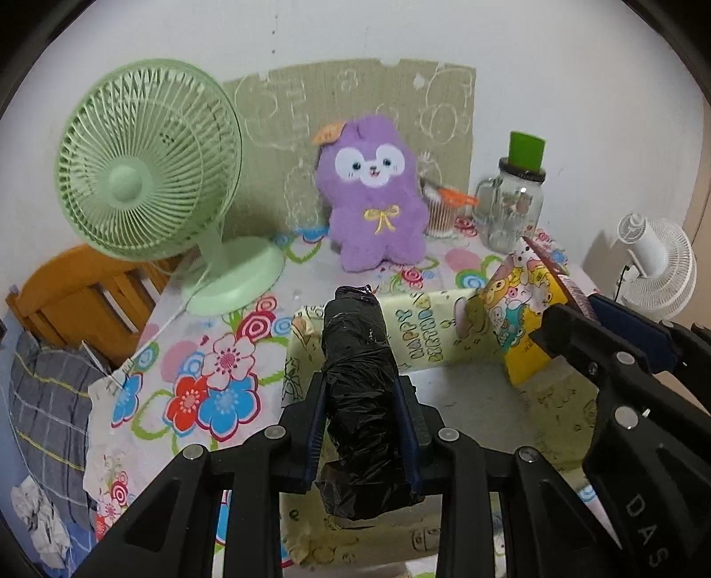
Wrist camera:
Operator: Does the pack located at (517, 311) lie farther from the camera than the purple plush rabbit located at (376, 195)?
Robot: nope
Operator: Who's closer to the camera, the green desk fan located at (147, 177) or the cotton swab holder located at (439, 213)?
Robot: the green desk fan
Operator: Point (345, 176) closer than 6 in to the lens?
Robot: nope
